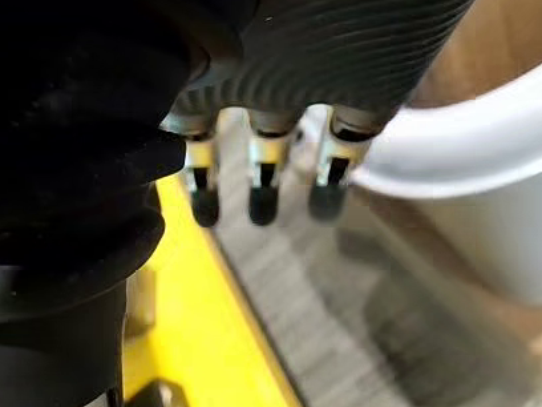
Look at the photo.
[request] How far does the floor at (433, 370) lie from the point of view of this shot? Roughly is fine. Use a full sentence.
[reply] The camera is separated from the floor at (433, 370) by 57 centimetres.
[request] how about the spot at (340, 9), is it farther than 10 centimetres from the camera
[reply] No.
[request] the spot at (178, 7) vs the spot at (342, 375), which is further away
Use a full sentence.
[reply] Depth comparison of the spot at (178, 7) and the spot at (342, 375): the farther is the spot at (342, 375).
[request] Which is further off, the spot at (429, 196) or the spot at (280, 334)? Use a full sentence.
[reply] Measured from the camera, the farther of the spot at (429, 196) and the spot at (280, 334) is the spot at (280, 334).
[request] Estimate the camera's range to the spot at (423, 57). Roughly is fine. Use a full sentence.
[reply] The depth of the spot at (423, 57) is 9 centimetres.
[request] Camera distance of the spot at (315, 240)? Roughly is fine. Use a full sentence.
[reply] From where the picture was taken, the spot at (315, 240) is about 78 centimetres away.
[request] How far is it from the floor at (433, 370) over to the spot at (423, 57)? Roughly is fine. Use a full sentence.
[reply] A straight line from the floor at (433, 370) to the spot at (423, 57) would be 59 centimetres long.
